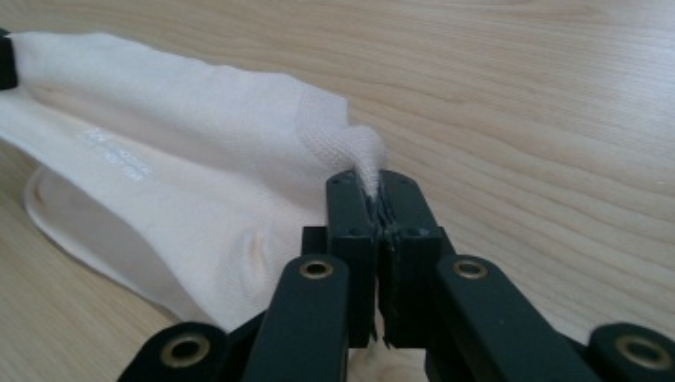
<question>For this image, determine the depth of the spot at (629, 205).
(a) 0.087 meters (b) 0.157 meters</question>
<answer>(b) 0.157 meters</answer>
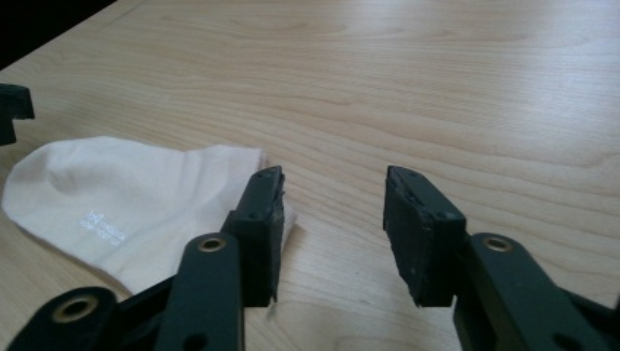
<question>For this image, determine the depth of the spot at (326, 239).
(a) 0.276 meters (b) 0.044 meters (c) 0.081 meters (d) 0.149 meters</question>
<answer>(d) 0.149 meters</answer>
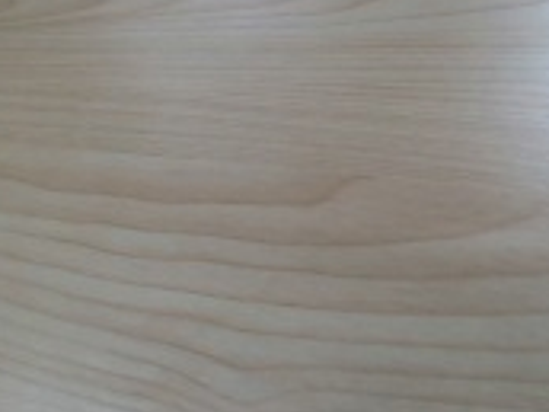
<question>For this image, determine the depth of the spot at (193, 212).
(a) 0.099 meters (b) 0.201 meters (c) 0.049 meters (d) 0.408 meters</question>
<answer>(b) 0.201 meters</answer>
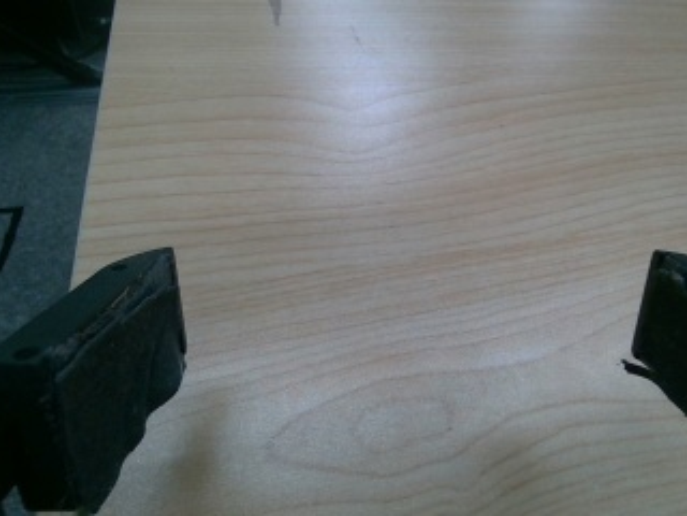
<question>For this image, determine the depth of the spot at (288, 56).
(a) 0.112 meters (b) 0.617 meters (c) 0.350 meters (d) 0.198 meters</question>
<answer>(d) 0.198 meters</answer>
